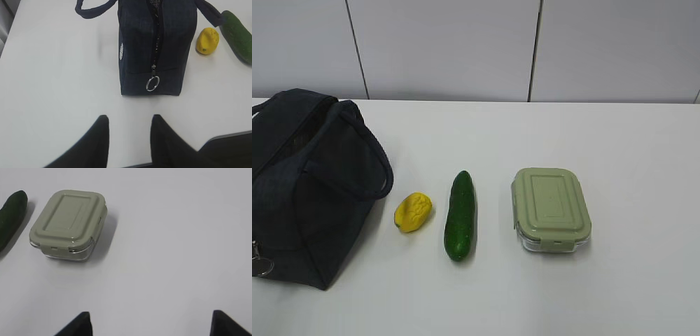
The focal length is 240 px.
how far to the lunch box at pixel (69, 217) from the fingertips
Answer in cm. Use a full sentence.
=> The separation between the fingertips and the lunch box at pixel (69, 217) measures 33.3 centimeters.
